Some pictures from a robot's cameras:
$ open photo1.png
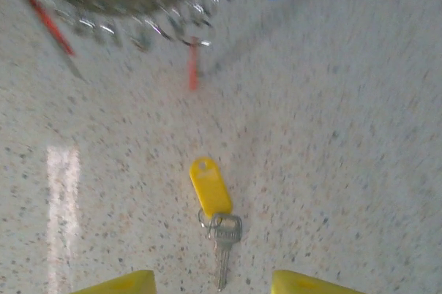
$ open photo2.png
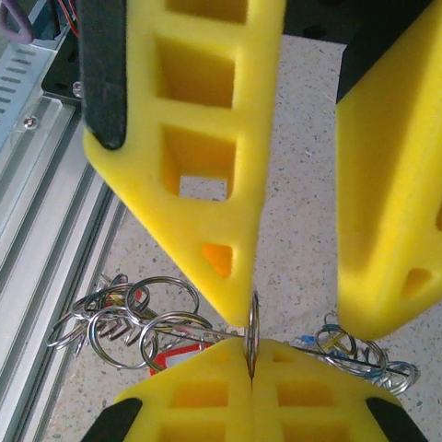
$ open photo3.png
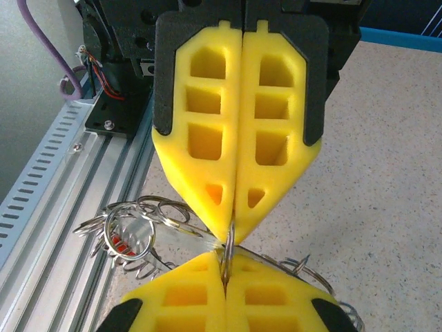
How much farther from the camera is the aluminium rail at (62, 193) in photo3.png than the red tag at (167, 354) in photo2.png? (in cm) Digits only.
7.1
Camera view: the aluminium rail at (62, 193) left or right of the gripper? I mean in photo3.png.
left
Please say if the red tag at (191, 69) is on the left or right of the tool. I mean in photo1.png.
left
